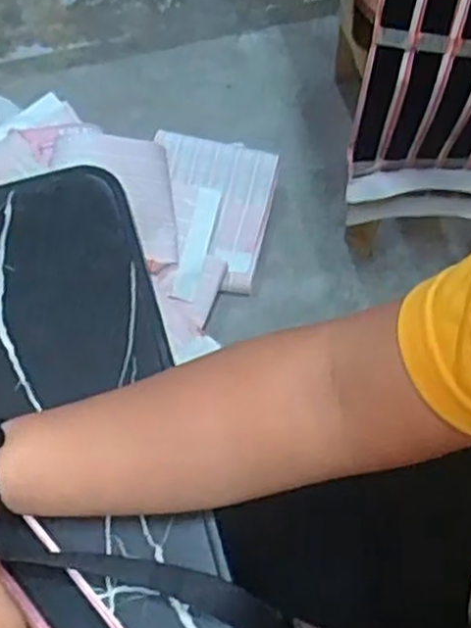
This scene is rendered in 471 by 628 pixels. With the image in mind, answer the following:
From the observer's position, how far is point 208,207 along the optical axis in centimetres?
125.1

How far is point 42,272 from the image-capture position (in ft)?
1.68

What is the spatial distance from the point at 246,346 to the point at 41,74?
1.14 m

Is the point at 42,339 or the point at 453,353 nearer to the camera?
the point at 453,353

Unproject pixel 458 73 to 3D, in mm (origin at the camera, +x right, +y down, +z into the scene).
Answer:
(206, -221, 655)

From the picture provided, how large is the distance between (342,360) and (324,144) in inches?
40.67

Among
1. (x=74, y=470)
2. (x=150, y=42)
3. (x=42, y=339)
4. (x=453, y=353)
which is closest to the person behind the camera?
(x=453, y=353)

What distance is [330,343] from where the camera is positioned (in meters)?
0.40

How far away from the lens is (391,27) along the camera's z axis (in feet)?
2.03

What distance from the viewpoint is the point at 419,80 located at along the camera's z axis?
2.203ft

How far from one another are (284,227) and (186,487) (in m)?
0.88

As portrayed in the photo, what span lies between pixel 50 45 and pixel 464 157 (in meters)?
1.00

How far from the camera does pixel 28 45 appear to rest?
1515 mm

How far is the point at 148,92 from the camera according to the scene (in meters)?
1.41

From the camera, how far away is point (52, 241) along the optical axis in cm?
52.0

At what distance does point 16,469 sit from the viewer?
404 mm

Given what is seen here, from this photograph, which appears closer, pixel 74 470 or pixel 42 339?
pixel 74 470

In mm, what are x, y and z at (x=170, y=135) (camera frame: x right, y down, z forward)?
(-105, -304, 1270)

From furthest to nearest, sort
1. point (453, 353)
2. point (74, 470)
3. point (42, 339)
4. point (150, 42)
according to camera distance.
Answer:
point (150, 42), point (42, 339), point (74, 470), point (453, 353)

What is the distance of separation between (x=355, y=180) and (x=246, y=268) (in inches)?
16.19

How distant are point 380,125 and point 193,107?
0.73 metres

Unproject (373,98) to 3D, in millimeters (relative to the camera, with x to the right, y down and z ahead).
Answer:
(136, -211, 705)
